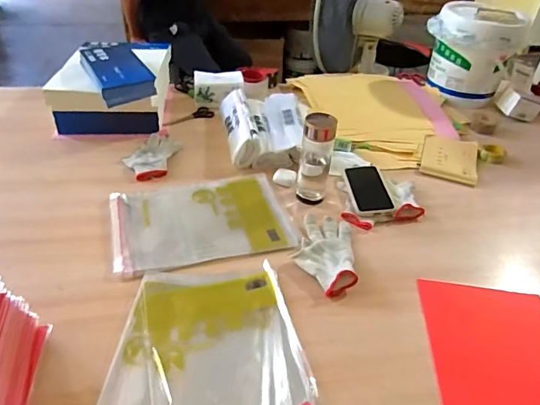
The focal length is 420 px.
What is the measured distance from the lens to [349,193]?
3.038 feet

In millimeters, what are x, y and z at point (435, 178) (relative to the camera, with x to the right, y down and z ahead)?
(393, -58, 1011)

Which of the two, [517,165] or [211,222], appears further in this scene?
[517,165]

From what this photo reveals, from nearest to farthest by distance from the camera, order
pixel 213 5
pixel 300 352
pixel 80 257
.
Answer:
pixel 300 352
pixel 80 257
pixel 213 5

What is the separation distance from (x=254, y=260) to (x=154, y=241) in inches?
7.56

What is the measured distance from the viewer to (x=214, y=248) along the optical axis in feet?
2.546

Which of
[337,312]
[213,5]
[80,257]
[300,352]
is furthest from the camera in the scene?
[213,5]

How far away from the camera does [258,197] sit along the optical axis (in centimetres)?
88.5

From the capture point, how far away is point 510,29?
46.87 inches

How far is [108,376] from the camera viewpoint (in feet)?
1.871

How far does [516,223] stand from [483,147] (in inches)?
10.86

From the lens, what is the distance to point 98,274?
2.339 feet

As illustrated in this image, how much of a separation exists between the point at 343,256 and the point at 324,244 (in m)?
0.047

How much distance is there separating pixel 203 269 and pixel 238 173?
307 mm

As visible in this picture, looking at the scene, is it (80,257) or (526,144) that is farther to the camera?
(526,144)

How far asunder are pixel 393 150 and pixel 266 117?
33.7 cm

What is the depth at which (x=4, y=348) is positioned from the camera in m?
0.508

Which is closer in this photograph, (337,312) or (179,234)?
(337,312)

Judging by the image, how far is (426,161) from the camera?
104.6 cm

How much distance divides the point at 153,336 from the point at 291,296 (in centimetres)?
22.8

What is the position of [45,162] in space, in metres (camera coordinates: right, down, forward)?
(-0.518, -0.093, 0.955)

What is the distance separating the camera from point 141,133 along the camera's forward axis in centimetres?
105.7

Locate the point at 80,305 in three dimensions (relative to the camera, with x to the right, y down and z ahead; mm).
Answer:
(-302, 164, 661)
